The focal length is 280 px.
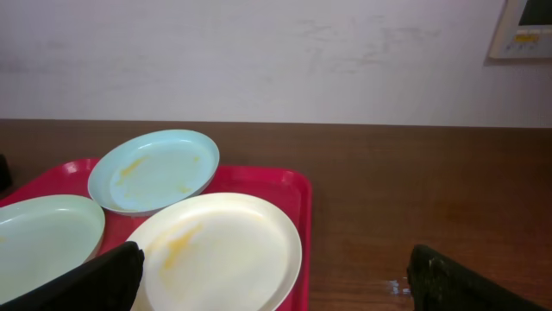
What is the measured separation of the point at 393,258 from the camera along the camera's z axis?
0.30 metres

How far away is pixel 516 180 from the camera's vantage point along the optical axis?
1.375ft

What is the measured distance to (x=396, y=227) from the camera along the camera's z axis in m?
0.34

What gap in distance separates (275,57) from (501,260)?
0.48 metres

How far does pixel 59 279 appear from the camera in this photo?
0.07m

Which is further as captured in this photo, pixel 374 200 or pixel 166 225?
pixel 374 200

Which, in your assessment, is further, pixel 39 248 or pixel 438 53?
pixel 438 53

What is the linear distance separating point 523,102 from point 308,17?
1.545ft

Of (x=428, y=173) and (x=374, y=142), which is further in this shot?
(x=374, y=142)

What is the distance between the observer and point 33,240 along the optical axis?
1.082ft

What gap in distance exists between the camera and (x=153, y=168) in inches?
17.42

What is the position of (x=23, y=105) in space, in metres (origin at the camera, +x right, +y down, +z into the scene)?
(-0.603, -0.117, 0.669)

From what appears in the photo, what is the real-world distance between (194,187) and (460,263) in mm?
337

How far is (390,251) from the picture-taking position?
1.013 feet

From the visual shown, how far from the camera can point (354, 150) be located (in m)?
0.51

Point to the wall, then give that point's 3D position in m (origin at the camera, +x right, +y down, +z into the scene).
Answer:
(258,52), at (-0.031, -0.207, 0.567)

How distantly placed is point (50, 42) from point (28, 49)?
59mm

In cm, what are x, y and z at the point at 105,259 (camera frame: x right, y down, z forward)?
(-4.7, 2.9, 7.7)
